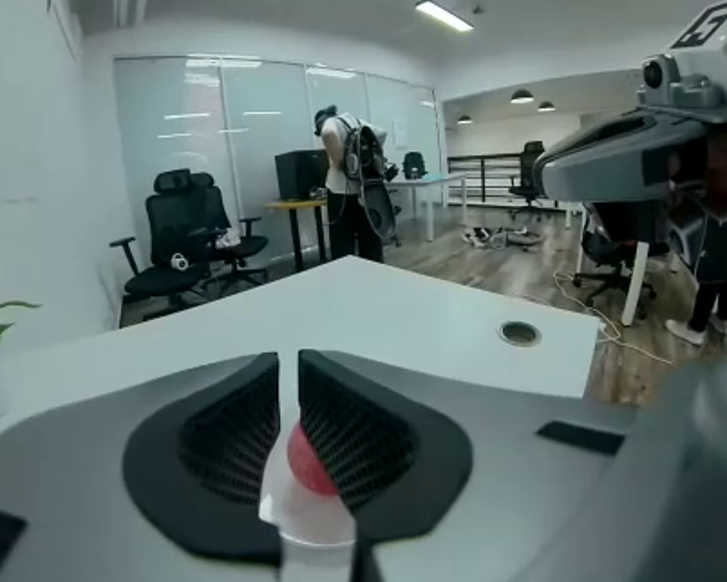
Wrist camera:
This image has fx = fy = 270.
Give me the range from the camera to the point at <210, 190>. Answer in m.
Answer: It's 2.2 meters away.
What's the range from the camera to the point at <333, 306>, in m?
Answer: Close to 0.6 meters.
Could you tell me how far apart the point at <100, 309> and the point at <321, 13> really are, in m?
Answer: Best guess: 4.1 meters.
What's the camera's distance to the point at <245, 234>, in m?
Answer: I'd say 2.7 meters.
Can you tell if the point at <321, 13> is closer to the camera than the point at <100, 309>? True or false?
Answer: False
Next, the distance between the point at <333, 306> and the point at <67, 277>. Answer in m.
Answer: Somewhere around 1.2 meters.
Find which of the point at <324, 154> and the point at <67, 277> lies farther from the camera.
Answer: That's the point at <324, 154>.
